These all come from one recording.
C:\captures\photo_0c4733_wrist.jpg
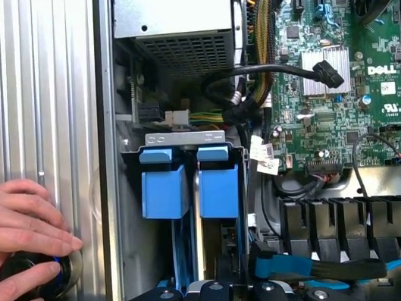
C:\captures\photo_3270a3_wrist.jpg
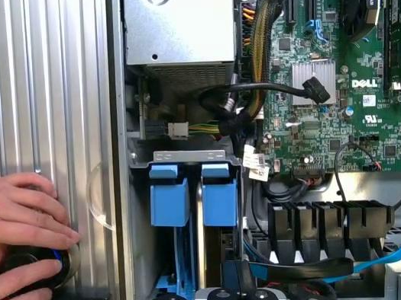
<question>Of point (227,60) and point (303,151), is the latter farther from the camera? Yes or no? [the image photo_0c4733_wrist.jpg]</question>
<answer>Yes</answer>
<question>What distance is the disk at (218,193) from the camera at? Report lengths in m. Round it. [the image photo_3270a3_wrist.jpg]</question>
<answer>0.19m</answer>
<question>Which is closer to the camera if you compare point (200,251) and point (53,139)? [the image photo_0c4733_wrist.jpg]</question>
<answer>Point (200,251)</answer>
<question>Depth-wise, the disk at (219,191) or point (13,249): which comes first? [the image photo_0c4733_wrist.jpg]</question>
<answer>The disk at (219,191)</answer>
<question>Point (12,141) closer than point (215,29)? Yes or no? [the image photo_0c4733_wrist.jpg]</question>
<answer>No</answer>
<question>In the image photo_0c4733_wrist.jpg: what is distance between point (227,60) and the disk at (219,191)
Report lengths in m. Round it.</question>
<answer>0.09m</answer>
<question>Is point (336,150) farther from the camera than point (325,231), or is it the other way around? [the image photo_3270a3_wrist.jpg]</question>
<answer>Point (336,150)</answer>
